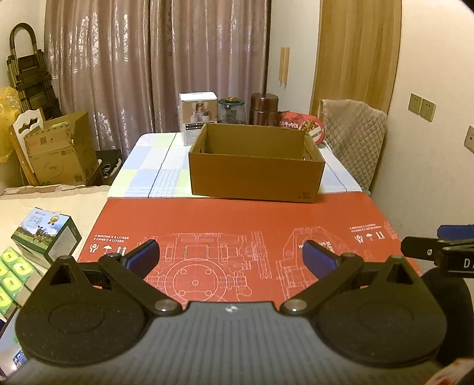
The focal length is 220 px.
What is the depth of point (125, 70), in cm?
138.9
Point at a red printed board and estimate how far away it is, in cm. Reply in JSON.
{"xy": [226, 250], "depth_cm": 44.5}
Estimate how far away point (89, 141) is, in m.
1.185
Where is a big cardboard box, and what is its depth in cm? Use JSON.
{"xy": [234, 160], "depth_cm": 51.6}
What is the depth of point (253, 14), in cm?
126.9
